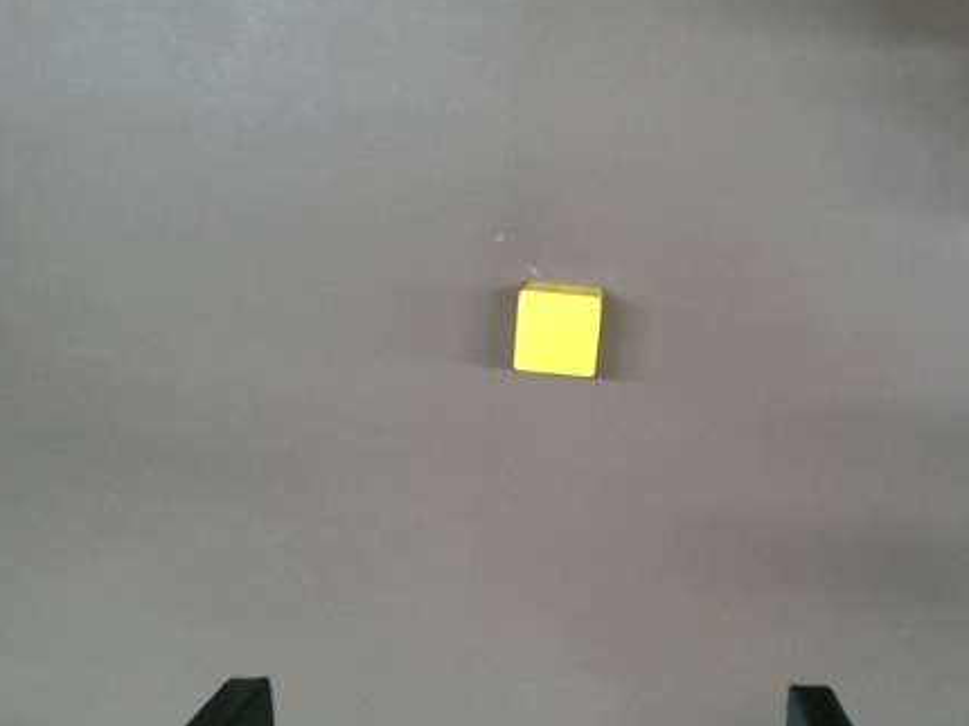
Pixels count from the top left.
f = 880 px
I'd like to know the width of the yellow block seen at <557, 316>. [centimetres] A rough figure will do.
That'd be about 5 cm.
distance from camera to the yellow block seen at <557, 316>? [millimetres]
Roughly 523 mm.
